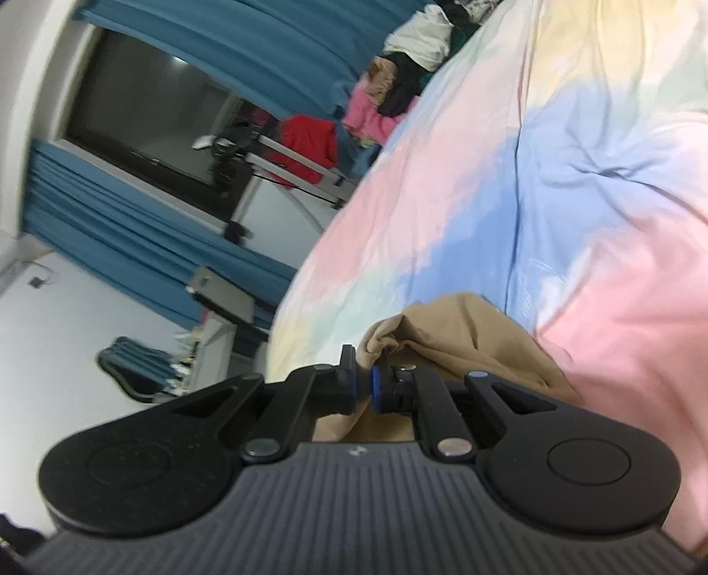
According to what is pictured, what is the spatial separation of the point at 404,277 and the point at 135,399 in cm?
164.4

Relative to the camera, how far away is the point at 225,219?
5.884 ft

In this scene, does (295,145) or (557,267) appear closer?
(557,267)

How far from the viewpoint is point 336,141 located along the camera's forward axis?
127.5 cm

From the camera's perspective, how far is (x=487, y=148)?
37.6cm

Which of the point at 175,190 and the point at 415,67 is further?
the point at 175,190

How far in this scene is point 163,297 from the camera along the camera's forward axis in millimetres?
1862

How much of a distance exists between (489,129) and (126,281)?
2181 millimetres

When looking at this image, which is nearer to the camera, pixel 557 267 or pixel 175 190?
pixel 557 267

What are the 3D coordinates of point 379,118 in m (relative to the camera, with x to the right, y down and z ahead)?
(0.077, -0.636, 1.217)

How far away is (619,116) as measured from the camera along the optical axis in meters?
0.215

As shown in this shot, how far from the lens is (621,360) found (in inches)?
6.19

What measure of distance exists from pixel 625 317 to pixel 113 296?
7.774 feet

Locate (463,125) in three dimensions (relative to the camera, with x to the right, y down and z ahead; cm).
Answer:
(15.3, -22.5, 43.5)

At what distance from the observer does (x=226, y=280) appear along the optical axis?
1.615m

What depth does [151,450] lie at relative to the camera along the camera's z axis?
1.86 inches

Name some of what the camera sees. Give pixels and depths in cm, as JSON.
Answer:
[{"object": "bed cover", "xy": [575, 186], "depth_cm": 23.9}]

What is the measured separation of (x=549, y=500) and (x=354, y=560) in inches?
1.30
